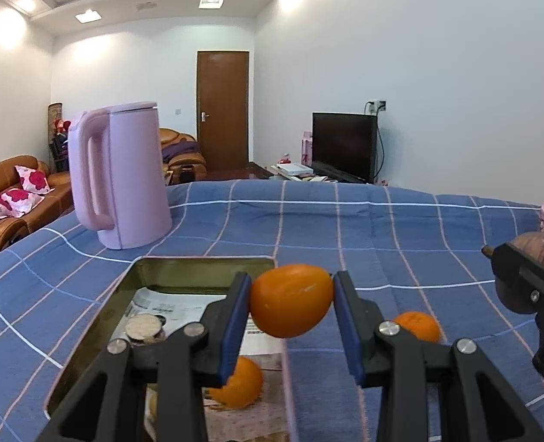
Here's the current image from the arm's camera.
Estimate the camera's range to the orange at (291,300). about 10.5 centimeters
What's the 3D distance point (144,38) to the open tin at (83,345)? about 454.4 centimeters
Camera-to-open tin at (83,345) range? about 14.0 centimeters
What is the depth value of point (198,275)? about 26.2 centimeters
How long would a straight line from point (198,342) to the orange at (291,300) be? about 4.5 centimeters
Estimate the camera's range to point (170,18). about 307.9 centimeters
camera to point (436,170) longer than camera to point (198,342)? yep
Find the depth of point (144,38). about 305.8 centimeters
